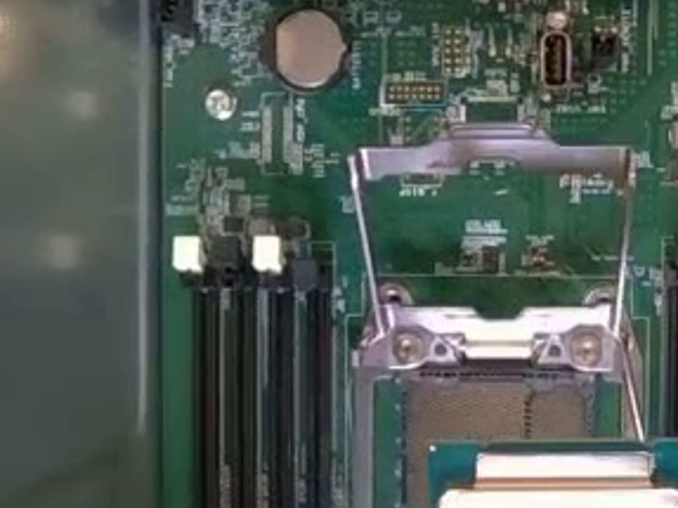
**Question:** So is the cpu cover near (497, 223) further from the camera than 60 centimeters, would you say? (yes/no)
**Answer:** no

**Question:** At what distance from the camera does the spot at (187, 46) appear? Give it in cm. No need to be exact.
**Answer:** Somewhere near 26 centimeters.

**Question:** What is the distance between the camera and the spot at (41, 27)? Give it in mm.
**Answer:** I'd estimate 205 millimeters.

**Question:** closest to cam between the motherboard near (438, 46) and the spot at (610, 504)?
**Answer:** Closer: the spot at (610, 504)

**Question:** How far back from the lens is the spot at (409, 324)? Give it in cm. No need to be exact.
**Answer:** The spot at (409, 324) sits about 24 centimeters away.

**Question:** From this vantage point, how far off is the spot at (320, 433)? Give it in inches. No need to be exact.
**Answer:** About 10 inches from the camera.

